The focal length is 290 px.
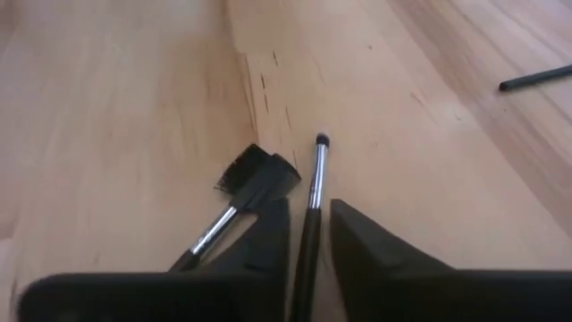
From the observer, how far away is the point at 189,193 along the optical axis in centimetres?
8.8

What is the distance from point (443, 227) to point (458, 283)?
0.193ft

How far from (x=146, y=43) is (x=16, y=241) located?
8.7 centimetres

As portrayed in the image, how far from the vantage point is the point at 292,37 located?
0.13 metres

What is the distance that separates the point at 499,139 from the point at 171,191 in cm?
11.8

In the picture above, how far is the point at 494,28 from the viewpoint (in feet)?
0.49

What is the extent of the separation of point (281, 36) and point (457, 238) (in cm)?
10.7

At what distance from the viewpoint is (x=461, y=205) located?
9.2 centimetres

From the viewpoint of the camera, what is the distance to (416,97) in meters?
0.12

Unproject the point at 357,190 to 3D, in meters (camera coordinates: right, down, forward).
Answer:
(0.024, 0.009, 0.092)

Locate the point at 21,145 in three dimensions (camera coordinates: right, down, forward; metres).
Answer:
(-0.086, -0.006, 0.094)

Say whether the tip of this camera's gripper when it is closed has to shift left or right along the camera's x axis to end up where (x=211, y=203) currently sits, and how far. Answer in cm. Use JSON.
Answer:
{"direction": "left", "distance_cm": 3.2}

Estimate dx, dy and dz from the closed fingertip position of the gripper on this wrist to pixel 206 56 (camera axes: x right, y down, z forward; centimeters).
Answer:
(-4.2, -6.3, 1.1)

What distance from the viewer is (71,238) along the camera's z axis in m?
0.08

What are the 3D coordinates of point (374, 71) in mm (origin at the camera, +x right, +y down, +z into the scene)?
(39, -39, 122)

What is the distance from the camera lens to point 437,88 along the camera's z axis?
11.9cm

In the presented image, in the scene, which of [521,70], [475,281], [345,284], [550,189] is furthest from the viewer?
[521,70]

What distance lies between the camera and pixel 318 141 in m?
0.10

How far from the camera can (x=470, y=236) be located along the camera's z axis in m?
0.09

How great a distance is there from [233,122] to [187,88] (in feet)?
0.08

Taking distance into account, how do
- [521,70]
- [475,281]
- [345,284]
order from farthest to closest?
1. [521,70]
2. [345,284]
3. [475,281]

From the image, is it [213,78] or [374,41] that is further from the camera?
[374,41]

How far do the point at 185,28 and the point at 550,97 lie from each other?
162mm

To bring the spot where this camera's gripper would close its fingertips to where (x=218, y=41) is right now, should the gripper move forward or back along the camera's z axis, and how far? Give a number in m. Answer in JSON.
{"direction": "forward", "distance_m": 0.019}

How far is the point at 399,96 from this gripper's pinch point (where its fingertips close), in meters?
0.06

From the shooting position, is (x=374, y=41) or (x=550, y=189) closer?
(x=550, y=189)
